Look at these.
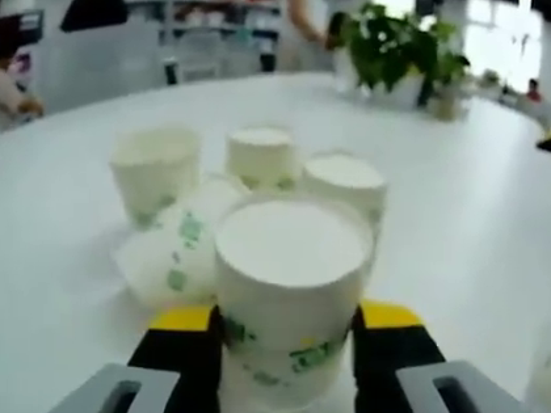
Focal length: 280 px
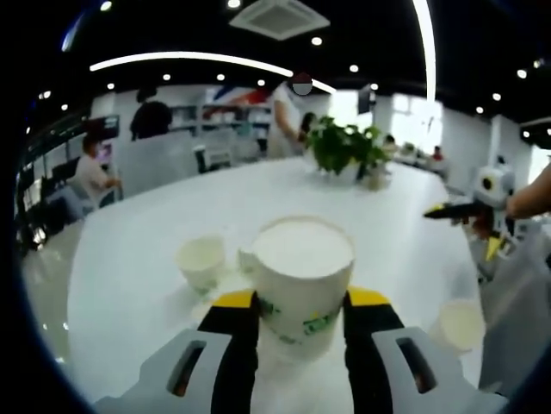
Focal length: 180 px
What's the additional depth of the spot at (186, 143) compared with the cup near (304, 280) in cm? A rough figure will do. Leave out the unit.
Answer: 75
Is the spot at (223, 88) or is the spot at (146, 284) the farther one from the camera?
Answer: spot at (223, 88)
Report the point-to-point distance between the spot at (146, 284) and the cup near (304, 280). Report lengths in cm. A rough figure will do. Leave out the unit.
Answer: 33
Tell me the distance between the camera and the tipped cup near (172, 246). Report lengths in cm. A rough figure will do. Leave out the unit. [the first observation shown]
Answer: 14
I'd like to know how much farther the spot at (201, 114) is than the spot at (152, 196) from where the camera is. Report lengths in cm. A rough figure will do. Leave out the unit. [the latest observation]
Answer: 337
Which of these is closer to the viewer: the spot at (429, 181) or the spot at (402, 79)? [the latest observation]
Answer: spot at (429, 181)
